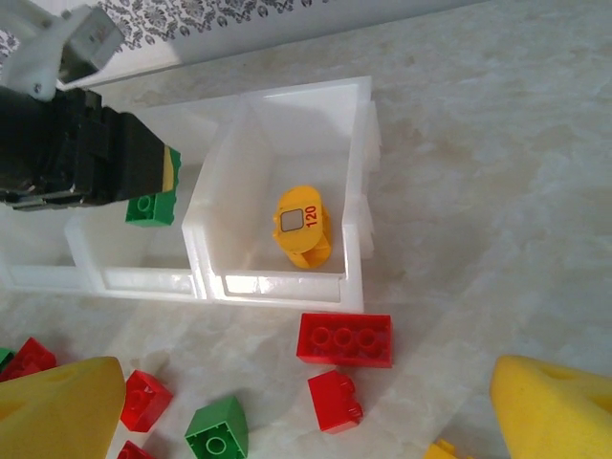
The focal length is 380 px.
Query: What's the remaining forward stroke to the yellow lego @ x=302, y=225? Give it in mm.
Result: 204 millimetres
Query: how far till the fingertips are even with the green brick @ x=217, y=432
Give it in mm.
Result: 98 millimetres
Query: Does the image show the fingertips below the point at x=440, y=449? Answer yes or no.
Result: no
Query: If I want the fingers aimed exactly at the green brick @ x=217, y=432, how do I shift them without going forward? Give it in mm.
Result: 59 millimetres to the left, 156 millimetres down
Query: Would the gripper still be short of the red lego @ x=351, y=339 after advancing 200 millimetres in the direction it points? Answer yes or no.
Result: no
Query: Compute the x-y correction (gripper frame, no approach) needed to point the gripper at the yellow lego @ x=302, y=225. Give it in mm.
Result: 3 millimetres to the left, 52 millimetres down
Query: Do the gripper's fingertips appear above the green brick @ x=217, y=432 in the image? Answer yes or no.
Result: yes
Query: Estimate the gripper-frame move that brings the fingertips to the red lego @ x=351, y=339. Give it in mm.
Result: 31 millimetres to the right, 104 millimetres down, 130 millimetres forward
